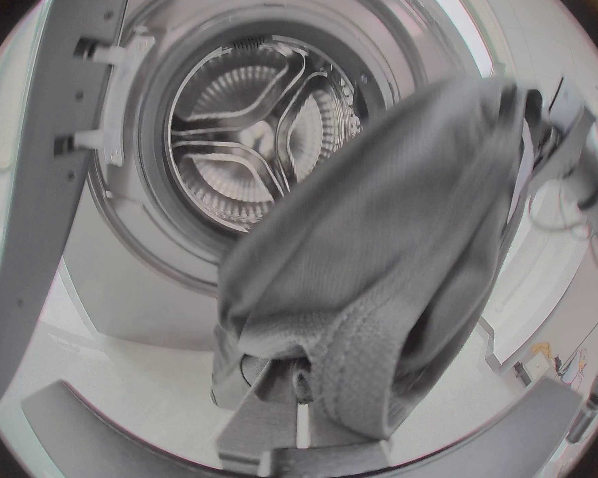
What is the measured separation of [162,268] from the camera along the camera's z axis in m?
0.200

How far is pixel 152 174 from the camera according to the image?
0.477 feet

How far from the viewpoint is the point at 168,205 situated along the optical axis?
0.169 m

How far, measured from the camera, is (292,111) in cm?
38.5

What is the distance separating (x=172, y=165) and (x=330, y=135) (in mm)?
424

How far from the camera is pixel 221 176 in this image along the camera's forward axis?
42.7 centimetres

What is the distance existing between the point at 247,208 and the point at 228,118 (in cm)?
24.3

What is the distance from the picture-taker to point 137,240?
0.173 m

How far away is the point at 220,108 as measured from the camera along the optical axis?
336mm

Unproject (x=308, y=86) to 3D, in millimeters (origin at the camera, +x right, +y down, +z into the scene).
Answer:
(26, -398, 370)

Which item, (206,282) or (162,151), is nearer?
(162,151)

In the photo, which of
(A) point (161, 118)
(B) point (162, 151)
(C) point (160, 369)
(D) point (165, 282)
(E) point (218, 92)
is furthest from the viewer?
(E) point (218, 92)

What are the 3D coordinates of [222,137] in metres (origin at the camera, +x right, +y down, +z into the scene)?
(-0.186, -0.251, 0.374)

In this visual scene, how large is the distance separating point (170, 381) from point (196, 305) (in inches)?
8.88

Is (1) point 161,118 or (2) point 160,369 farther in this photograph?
(2) point 160,369

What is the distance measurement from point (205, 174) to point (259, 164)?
147mm

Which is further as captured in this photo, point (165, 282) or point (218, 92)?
point (218, 92)

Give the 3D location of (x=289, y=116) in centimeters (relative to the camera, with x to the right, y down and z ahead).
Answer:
(-2.3, -30.8, 38.9)

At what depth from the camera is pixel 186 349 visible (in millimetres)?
317

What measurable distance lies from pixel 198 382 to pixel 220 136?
57.9 centimetres

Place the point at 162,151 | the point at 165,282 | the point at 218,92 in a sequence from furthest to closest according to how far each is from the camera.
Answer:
the point at 218,92
the point at 165,282
the point at 162,151

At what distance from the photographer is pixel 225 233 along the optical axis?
0.259 m

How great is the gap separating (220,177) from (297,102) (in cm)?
28.0
